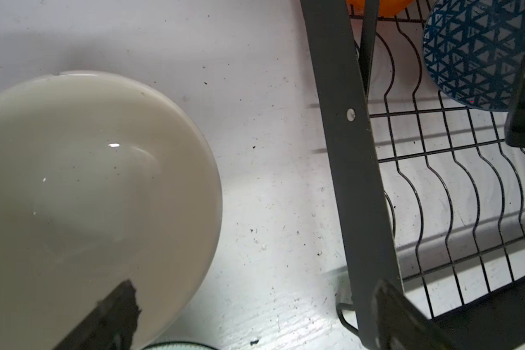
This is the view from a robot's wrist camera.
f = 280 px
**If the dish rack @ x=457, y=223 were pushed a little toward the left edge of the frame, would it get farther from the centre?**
no

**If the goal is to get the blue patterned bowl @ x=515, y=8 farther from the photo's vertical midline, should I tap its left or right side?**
left

